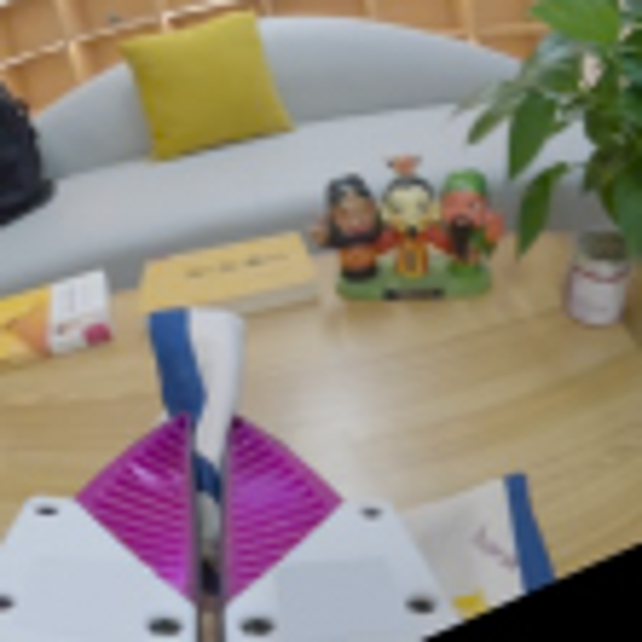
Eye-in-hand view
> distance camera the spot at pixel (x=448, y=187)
0.519 m.
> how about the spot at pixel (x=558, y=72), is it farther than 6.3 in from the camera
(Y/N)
Y
